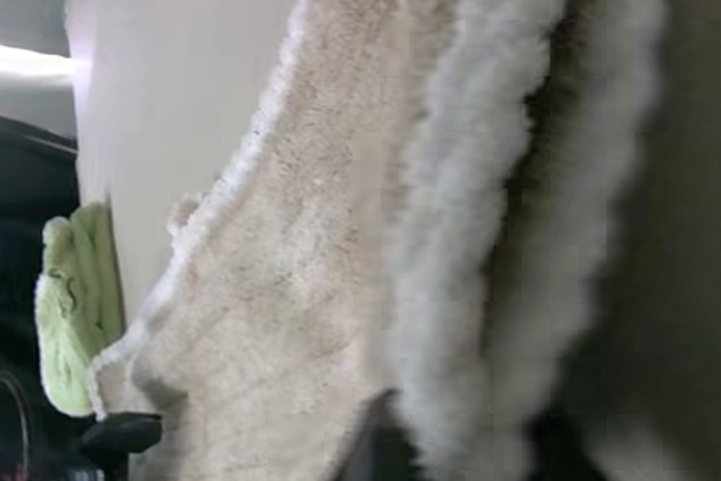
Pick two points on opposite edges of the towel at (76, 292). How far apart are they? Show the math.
True size ≈ 14.9 cm
Edges: (70, 219), (88, 414)
Size in the image = √((88 − 70)² + (414 − 219)²) = 196 px
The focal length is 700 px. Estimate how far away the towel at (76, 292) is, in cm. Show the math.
Distance = focal length × true size / size in the image = 700 × 14.9 / 196 = 53.2 cm
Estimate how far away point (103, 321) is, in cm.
51.5
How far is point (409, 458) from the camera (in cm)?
6.6
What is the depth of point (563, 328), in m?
0.070
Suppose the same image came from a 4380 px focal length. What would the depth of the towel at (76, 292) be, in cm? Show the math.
Distance = focal length × true size / size in the image = 4380 × 14.9 / 196 = 333.0 cm
